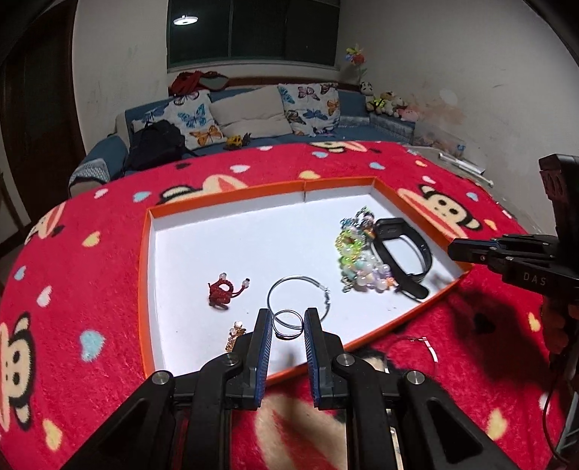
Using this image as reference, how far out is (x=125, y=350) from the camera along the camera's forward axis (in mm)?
128

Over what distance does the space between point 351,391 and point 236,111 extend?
177.7 cm

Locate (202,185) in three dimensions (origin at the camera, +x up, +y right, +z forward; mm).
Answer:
(74, -126, 316)

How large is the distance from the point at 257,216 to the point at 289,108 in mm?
1714

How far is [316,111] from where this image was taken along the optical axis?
1743 mm

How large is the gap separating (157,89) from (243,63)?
1.00 meters

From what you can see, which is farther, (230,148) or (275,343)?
(230,148)

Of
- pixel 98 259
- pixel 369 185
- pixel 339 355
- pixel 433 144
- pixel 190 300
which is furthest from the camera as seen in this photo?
pixel 433 144

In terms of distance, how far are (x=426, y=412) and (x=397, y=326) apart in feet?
0.44

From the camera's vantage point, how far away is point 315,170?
14.48 inches

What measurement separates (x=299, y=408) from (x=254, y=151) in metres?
0.42

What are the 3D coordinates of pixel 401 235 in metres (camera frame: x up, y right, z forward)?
(0.001, 0.136, 0.258)

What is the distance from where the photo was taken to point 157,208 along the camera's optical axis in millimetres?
211

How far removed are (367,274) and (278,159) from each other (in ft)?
0.91

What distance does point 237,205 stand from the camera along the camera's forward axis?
0.25 meters

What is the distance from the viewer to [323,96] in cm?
174.1

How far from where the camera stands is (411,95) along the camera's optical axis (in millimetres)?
1716

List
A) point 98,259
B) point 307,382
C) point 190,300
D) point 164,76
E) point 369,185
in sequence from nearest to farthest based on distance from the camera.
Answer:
point 307,382, point 190,300, point 98,259, point 369,185, point 164,76

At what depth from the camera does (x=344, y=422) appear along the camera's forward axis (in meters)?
0.11

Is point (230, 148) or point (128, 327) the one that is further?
point (230, 148)

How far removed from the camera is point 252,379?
6.5 cm

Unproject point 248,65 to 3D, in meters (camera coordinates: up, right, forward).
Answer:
(1.768, -0.417, 1.903)

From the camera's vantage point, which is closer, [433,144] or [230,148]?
[230,148]
